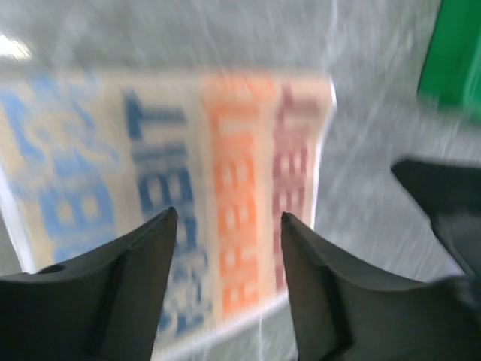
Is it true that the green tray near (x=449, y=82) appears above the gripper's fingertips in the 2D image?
Yes.
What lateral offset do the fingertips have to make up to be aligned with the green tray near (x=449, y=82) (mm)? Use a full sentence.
The side-to-side move that centers the gripper on the green tray near (x=449, y=82) is 261mm to the right.
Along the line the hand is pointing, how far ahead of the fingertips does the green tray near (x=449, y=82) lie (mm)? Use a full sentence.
The green tray near (x=449, y=82) lies ahead of the gripper tips, along the gripper axis, by 244mm.
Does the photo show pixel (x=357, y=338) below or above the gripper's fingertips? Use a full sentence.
In the photo, pixel (x=357, y=338) is below the gripper's fingertips.
